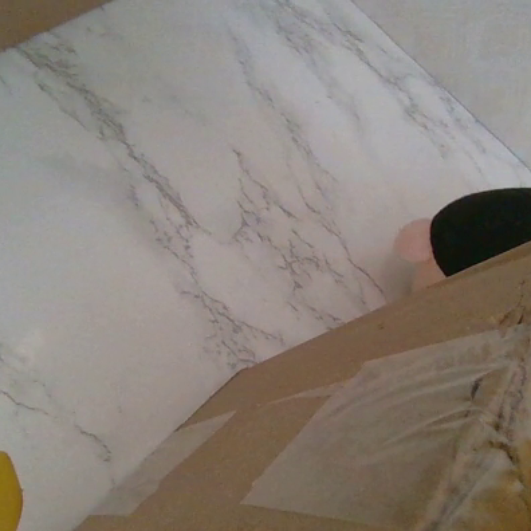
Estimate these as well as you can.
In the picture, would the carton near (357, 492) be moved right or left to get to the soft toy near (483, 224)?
right
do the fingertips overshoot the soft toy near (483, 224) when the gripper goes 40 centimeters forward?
yes
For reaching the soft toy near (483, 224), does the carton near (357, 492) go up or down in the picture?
up
